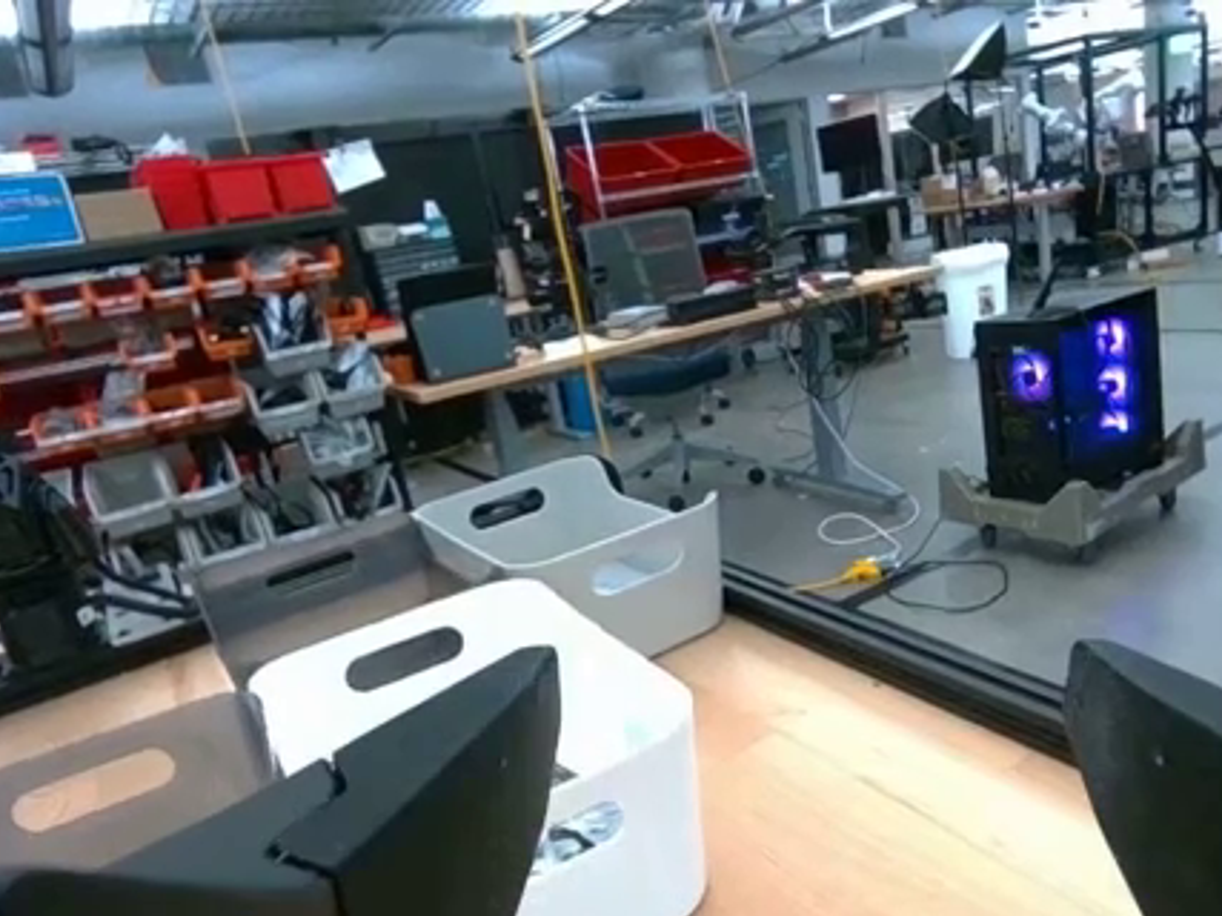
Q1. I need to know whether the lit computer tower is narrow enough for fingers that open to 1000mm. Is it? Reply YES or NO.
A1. YES

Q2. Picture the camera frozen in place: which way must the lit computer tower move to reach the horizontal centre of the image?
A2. left

